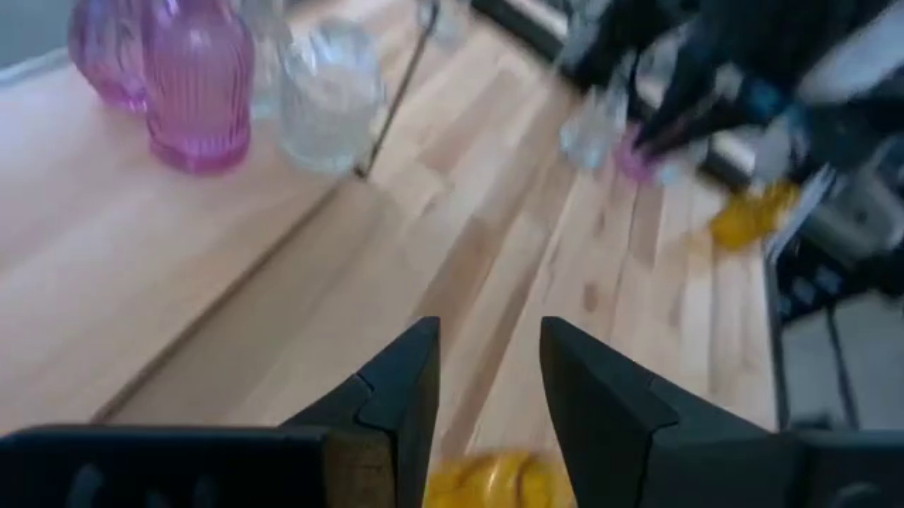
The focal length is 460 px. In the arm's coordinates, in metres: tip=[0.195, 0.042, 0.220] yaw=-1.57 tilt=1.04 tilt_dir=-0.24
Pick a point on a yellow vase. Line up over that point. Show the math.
Yellow vase: pixel (506, 479)
Where the gripper would land: (325, 499)
Error right in the picture ≈ 0.077 m
Error up in the picture ≈ 0.001 m
Picture right, in the arm's axes = (cos(yaw), sin(yaw)) = (cos(-1.57), sin(-1.57)) = (0.001, -1.000)
Picture up, in the arm's axes = (-sin(yaw), cos(yaw)) = (1.000, 0.001)
Move = error right × picture right + error up × picture up = 0.077 × (0.001, -1.000) + 0.001 × (1.000, 0.001) = (0.001, -0.077) m
New position = tip + move = (0.195, 0.042) + (0.001, -0.077) = (0.196, -0.035) m
Distance to move = √(0.001² + (-0.077)²) = 0.077 m
Lined up to begin with (within 0.02 m)? 0.077 ≥ 0.02, so no
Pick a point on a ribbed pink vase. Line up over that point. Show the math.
Ribbed pink vase: pixel (199, 43)
Where the gripper would land: (325, 499)
Error right in the picture ≈ -0.131 m
Error up in the picture ≈ 0.199 m
Picture right, in the arm's axes = (cos(yaw), sin(yaw)) = (cos(-1.57), sin(-1.57)) = (0.001, -1.000)
Picture up, in the arm's axes = (-sin(yaw), cos(yaw)) = (1.000, 0.001)
Move = error right × picture right + error up × picture up = -0.131 × (0.001, -1.000) + 0.199 × (1.000, 0.001) = (0.199, 0.131) m
New position = tip + move = (0.195, 0.042) + (0.199, 0.131) = (0.394, 0.173) m
Distance to move = √(0.199² + 0.131²) = 0.238 m
Lined up to begin with (within 0.02 m)? 0.238 ≥ 0.02, so no
